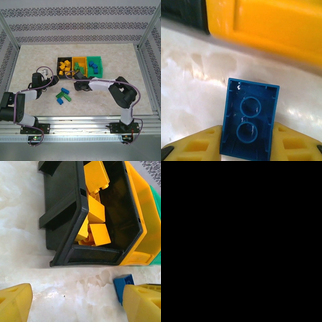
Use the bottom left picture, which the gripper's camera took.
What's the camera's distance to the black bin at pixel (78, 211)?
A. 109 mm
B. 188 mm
A
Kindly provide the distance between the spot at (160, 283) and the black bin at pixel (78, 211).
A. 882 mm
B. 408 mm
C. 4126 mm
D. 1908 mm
B
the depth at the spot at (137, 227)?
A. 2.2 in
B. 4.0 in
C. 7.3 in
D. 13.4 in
C
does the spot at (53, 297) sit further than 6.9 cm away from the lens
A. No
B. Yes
B
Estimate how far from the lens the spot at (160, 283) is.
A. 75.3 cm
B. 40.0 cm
B
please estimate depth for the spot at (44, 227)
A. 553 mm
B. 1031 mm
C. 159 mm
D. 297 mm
C
